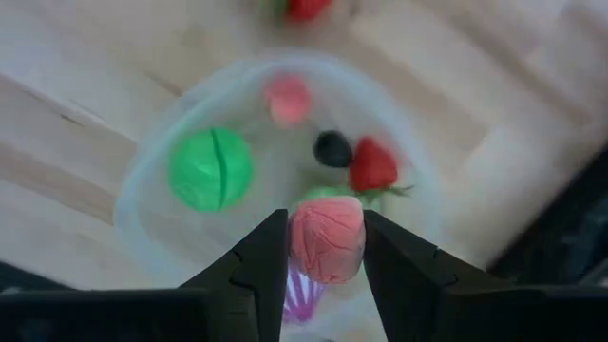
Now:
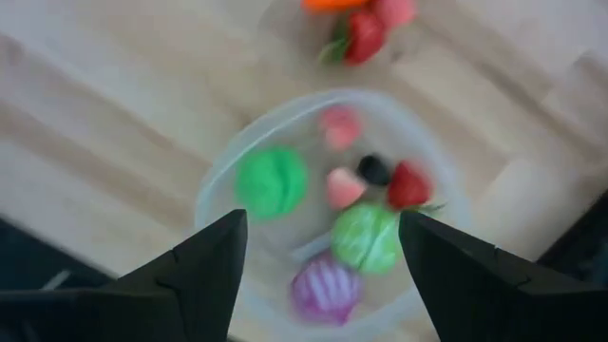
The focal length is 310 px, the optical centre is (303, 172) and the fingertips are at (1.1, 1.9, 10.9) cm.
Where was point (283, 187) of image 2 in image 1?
[219, 176]
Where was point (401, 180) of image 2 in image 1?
[363, 161]
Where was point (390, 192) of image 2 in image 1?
[352, 174]
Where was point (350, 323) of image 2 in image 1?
[316, 317]
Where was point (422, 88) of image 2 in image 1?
[385, 49]
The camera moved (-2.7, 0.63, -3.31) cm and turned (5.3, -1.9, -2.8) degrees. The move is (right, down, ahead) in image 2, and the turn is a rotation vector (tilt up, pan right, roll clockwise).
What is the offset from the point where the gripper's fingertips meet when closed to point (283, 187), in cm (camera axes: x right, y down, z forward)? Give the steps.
Same point in image 1: (219, 176)
Lens distortion: small
Without the rotation = (219, 176) rotated by (-5.3, 1.9, 2.8) degrees = (229, 201)
Shift in x = 229 - 283 = -54 px
Pixels from centre = 229 - 303 = -74 px
Depth = (focal length · move right - pixels from centre · move ahead) / shift = (310 · (-2.7) - (-74) · (-3.31)) / (-54) = (-837 - 244.94) / (-54) = -1081.94 / (-54) = 20.0 cm
Right of the camera = (x - centre x) · depth / focal length = (283 - 303) · 20.0 / 310 = -1.3 cm
Down from the camera = (y - centre y) · depth / focal length = (187 - 172) · 20.0 / 310 = 1.0 cm
Offset = (right, down, depth) - fingertips = (-1.3, 1.0, 20.0) - (1.1, 1.9, 10.9) = (-2.4, -0.9, 9.1) cm
If I closed now, would that point be between the fingertips? no
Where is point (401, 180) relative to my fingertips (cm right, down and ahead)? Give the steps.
Same point in image 1: (363, 161)
Lens distortion: small
Without the rotation = (363, 161) rotated by (-5.3, 1.9, 2.8) degrees = (374, 193)
Shift in x = 374 - 401 = -27 px
Pixels from centre = 374 - 303 = 71 px
Depth = (focal length · move right - pixels from centre · move ahead) / shift = (310 · (-2.7) - 71 · (-3.31)) / (-27) = (-837 - (-235.01)) / (-27) = -601.99 / (-27) = 22.3 cm
Right of the camera = (x - centre x) · depth / focal length = (401 - 303) · 22.3 / 310 = 7.0 cm
Down from the camera = (y - centre y) · depth / focal length = (180 - 172) · 22.3 / 310 = 0.6 cm
Offset = (right, down, depth) - fingertips = (7.0, 0.6, 22.3) - (1.1, 1.9, 10.9) = (5.9, -1.3, 11.4) cm
If I closed now, would that point be between the fingertips? no
